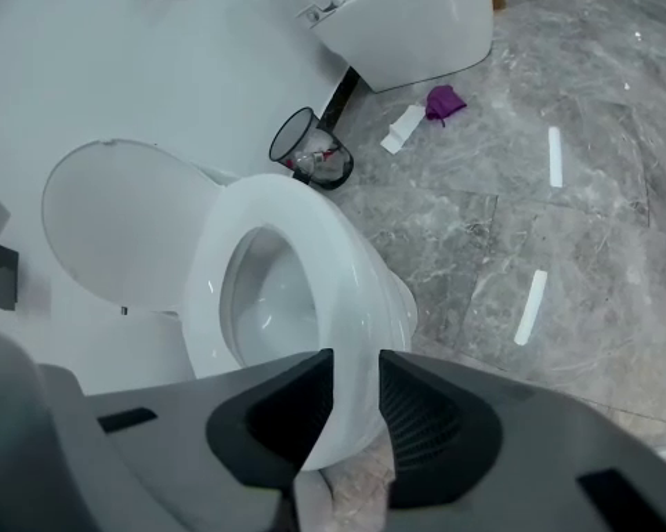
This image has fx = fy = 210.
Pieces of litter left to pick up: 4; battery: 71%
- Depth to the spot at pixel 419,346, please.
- As far as I can tell, the spot at pixel 419,346 is 48 centimetres from the camera.
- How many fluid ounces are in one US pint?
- 16 fluid ounces
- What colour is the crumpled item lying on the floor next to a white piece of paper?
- Purple
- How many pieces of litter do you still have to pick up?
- 4 pieces
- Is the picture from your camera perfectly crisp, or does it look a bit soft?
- It looks a bit soft, with fine details slightly smeared.
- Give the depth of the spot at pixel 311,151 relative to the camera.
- The z-distance from the camera to the spot at pixel 311,151 is 73 centimetres.
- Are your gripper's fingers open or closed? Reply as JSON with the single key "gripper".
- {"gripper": "open"}
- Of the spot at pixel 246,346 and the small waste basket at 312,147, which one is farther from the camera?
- Of the small waste basket at 312,147 and the spot at pixel 246,346, the one farther from the camera is the small waste basket at 312,147.
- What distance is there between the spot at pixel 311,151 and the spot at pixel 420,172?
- distance from the spot at pixel 311,151 to the spot at pixel 420,172 is roughly 42 centimetres
